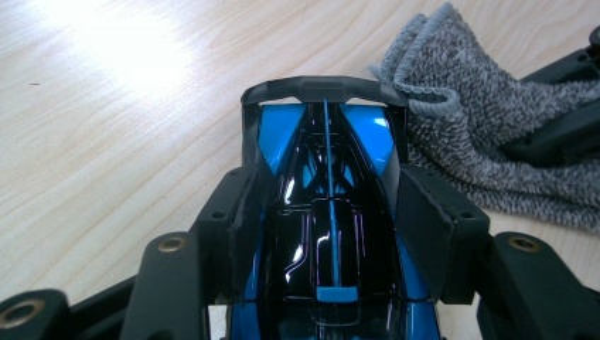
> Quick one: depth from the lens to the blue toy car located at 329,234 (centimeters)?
9.0
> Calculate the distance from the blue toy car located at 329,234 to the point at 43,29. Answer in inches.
9.1
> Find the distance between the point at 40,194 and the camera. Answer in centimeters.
13.5
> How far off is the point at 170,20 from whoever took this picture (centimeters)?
20.5
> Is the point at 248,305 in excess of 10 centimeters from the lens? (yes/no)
No
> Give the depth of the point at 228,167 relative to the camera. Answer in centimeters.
14.6
